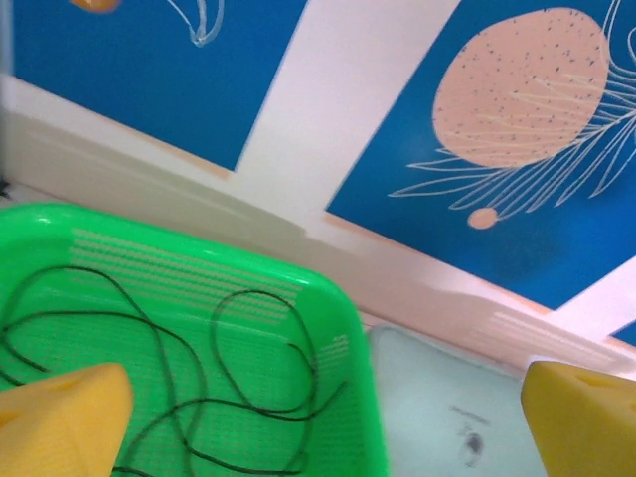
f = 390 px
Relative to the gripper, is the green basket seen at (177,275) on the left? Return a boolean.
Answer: True
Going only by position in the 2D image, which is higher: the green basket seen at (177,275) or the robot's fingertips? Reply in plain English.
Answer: In the 2D image, the green basket seen at (177,275) appears higher than the robot's fingertips.
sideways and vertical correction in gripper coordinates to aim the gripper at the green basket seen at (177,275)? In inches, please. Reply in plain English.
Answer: Aligning the claw with the green basket seen at (177,275) in the gripper's frame takes 6.1 inches to the left and 5.8 inches down.
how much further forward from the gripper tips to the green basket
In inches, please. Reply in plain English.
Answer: The remaining forward travel before the fingers are even with the green basket is 11.5 inches.
